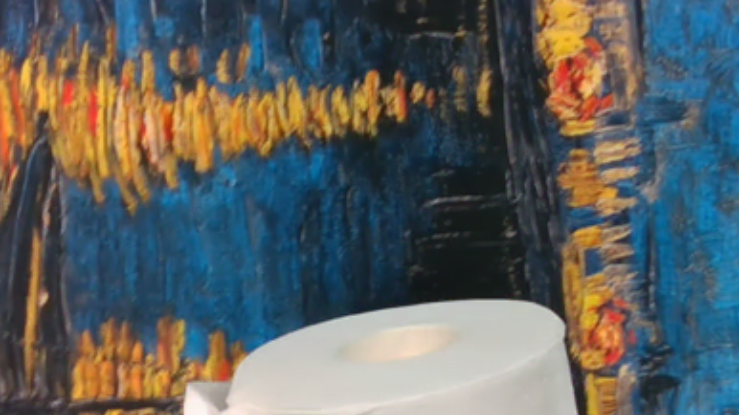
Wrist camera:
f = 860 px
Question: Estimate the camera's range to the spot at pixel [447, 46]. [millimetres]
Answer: roughly 353 millimetres

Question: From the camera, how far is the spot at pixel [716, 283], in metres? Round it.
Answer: roughly 0.35 metres

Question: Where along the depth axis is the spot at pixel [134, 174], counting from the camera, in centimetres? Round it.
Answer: roughly 36 centimetres

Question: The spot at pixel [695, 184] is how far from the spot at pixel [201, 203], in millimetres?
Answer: roughly 203 millimetres

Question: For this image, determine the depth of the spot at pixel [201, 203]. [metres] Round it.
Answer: roughly 0.36 metres

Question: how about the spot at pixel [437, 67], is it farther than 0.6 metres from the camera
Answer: nope

